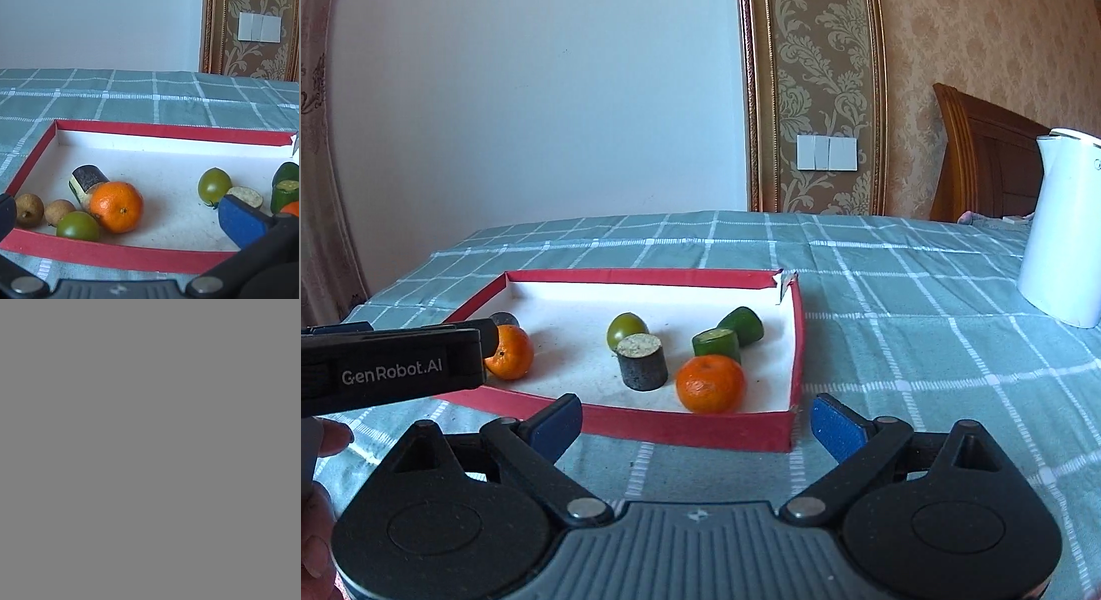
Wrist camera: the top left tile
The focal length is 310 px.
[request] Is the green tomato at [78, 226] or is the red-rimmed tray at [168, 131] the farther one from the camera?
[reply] The red-rimmed tray
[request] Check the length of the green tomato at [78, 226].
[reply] 0.033 meters
